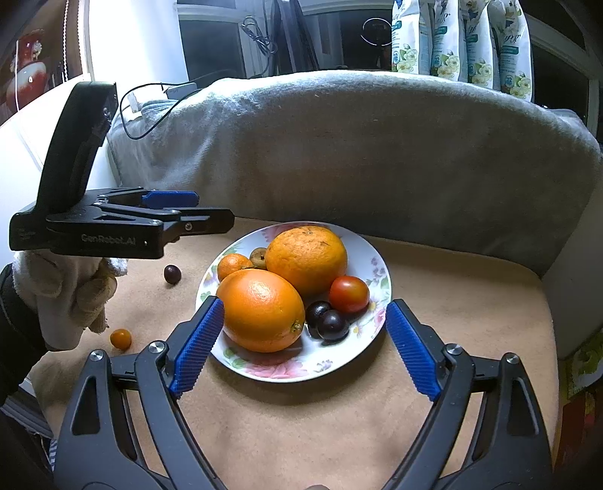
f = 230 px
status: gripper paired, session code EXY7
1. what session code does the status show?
the session code is EXY7.
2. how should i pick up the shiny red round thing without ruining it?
grip it gently around its sides so it doesn't get squashed.
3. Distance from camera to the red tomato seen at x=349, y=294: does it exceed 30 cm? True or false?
False.
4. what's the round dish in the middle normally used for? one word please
serving
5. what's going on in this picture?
a gripper with blue pads is facing a flowery plate of fruit on a tan surface, while a gloved hand holds another gripper on the left.
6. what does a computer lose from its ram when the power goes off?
all the data stored in it
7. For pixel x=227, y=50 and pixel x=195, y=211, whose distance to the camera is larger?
Pixel x=227, y=50.
